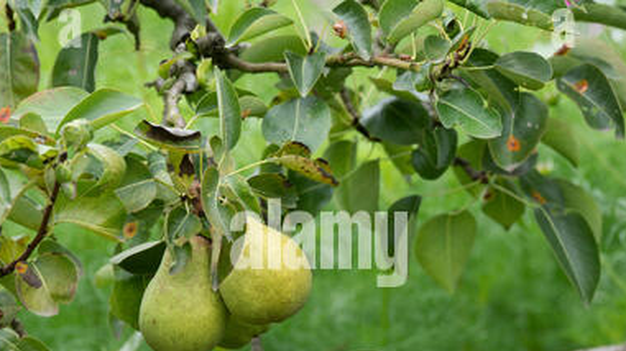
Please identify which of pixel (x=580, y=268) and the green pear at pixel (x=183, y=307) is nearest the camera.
The green pear at pixel (x=183, y=307).
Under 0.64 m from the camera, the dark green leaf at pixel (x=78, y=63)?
No.
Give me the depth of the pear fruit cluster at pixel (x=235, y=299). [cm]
About 96 cm.
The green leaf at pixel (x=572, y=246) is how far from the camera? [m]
About 1.18 m.
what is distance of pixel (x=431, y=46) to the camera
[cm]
About 98 cm.
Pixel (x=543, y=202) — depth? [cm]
About 123 cm.
